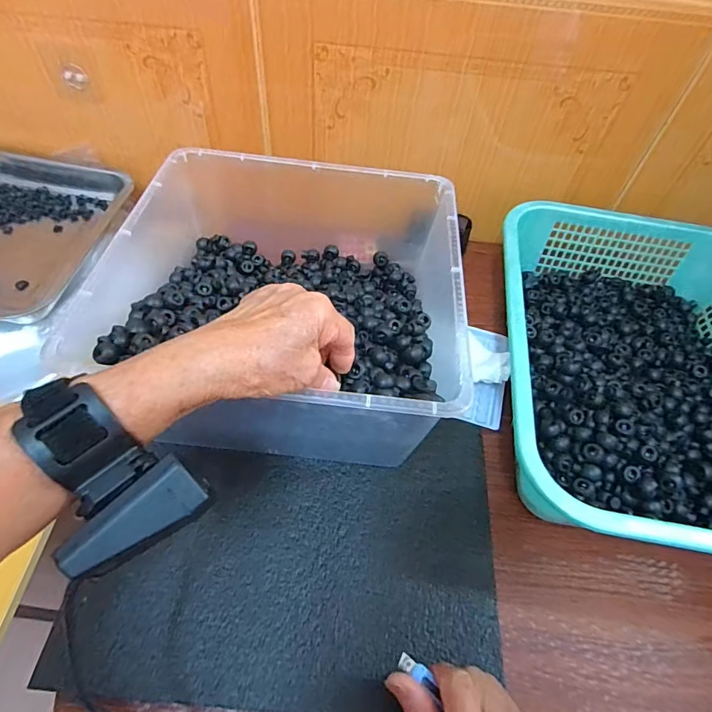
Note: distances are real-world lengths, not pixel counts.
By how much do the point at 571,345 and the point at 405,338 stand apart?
197 millimetres

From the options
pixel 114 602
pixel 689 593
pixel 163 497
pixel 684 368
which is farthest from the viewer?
pixel 684 368

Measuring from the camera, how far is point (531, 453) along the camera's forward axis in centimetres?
35.1

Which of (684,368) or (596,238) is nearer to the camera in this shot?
(684,368)

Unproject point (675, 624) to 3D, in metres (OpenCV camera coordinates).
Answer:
(0.269, 0.226, 0.382)

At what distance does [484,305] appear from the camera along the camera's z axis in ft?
1.901

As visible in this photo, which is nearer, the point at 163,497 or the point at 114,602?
the point at 163,497

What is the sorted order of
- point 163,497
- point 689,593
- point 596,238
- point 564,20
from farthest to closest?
point 596,238 > point 564,20 > point 689,593 > point 163,497

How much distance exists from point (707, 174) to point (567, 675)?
573 millimetres

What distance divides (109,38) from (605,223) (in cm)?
58.8

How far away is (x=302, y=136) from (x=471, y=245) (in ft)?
0.866

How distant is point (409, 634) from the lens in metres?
0.352

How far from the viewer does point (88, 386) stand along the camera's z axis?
213 millimetres

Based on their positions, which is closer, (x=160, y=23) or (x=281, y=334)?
(x=281, y=334)

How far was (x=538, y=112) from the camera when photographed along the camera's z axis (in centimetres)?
50.4

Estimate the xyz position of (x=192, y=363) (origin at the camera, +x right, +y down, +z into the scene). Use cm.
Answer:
(-8.3, 0.4, 23.1)

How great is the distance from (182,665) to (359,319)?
30.7 centimetres

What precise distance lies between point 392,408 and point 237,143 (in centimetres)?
42.2

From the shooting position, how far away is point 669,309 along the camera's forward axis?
57.4 centimetres

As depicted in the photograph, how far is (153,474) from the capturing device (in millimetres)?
221

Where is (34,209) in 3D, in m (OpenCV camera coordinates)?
(-0.393, -0.179, 0.555)

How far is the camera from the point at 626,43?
448 mm

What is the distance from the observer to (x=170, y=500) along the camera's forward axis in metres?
0.219
